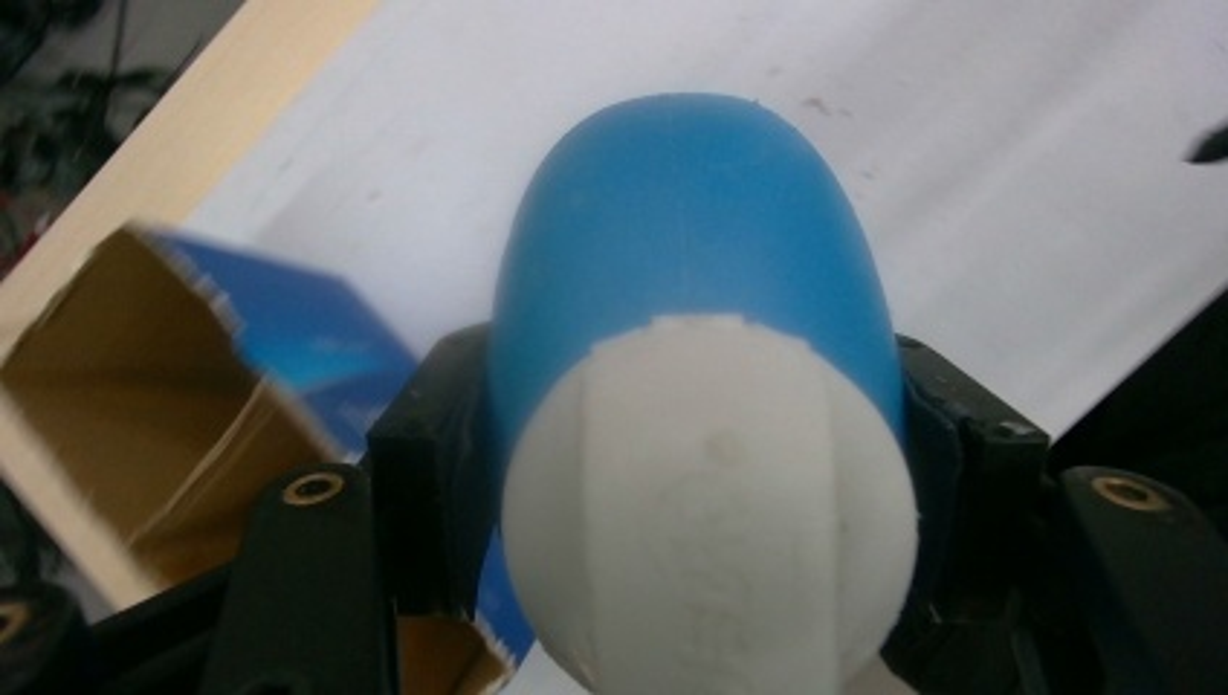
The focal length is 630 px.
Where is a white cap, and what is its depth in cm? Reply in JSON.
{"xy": [711, 511], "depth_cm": 5.6}
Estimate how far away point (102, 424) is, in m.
0.299
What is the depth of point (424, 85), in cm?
41.7
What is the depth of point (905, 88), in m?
0.377
